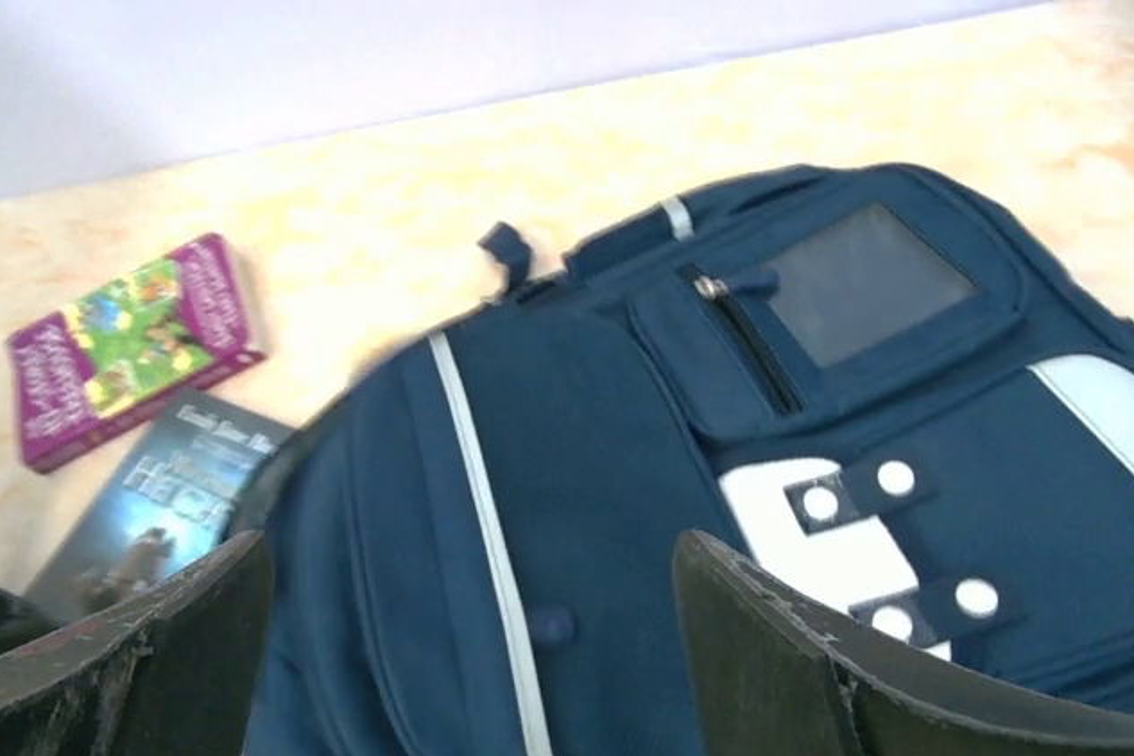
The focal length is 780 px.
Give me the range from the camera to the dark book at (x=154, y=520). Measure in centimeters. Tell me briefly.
It's 50.1cm away.
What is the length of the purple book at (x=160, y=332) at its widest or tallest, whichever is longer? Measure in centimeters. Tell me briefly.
20.4cm, roughly.
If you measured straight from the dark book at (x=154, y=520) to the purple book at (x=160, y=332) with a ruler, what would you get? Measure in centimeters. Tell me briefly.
Around 16.7cm.
